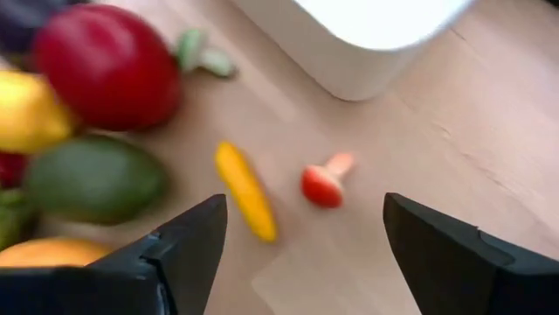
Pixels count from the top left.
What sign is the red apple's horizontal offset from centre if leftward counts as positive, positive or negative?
Positive
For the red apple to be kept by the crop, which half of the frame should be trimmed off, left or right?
Right
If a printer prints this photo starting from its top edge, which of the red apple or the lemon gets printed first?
The red apple
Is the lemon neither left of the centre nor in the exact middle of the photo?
No
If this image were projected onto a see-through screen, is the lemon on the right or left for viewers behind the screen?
Right
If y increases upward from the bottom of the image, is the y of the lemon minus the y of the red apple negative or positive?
Negative
